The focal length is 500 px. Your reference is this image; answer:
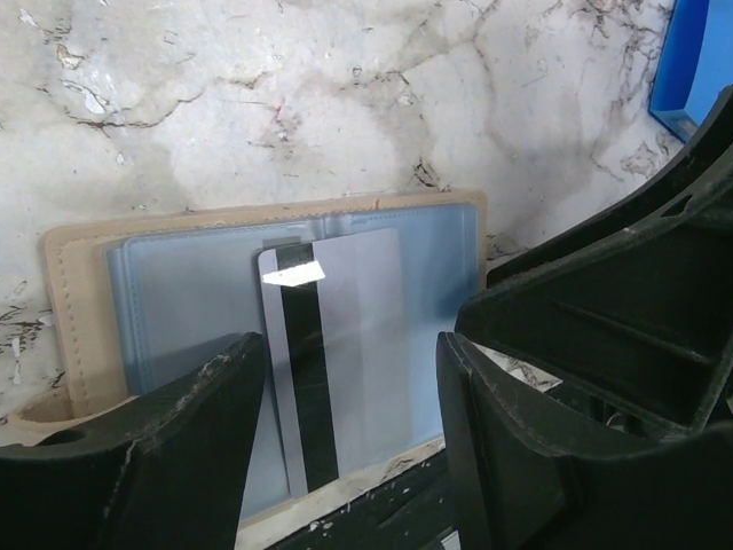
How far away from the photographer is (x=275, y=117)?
15.4 centimetres

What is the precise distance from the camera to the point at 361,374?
0.183m

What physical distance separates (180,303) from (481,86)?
14.5 cm

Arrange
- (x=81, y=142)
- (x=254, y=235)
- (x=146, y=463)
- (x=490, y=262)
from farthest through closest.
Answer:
(x=490, y=262), (x=254, y=235), (x=81, y=142), (x=146, y=463)

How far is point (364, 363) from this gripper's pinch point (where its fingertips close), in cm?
3.7

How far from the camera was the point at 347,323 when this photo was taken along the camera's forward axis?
176 millimetres

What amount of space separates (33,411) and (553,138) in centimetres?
23.0

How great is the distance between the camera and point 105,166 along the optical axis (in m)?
0.130

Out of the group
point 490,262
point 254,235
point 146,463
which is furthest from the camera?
point 490,262

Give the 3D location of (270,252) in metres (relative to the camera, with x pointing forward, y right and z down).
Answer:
(0.156, -0.030, -0.007)

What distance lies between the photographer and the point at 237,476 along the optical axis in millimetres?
116

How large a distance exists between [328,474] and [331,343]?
0.169ft

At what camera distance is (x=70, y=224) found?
0.127m

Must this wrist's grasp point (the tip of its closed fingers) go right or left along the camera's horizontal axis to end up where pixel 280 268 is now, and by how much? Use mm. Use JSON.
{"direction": "left", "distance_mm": 23}

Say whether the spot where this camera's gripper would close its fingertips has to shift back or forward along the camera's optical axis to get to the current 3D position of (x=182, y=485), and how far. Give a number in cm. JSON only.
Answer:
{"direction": "back", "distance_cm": 6.7}

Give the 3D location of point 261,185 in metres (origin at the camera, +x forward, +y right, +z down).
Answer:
(0.155, -0.033, -0.028)

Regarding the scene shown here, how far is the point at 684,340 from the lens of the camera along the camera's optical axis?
13.9cm

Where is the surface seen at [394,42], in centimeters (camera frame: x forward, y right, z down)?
(17.6, 1.0, -8.2)

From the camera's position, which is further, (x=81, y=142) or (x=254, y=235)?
(x=254, y=235)

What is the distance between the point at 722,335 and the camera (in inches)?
5.24

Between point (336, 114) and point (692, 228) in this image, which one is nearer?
point (692, 228)

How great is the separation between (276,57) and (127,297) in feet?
0.273

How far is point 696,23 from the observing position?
27.1 cm

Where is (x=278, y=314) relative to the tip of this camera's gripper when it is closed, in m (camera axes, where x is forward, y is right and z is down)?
(0.010, -0.024, -0.008)

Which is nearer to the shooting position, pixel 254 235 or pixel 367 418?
pixel 254 235

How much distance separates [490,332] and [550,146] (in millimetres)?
113

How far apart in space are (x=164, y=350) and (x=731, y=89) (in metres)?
0.207
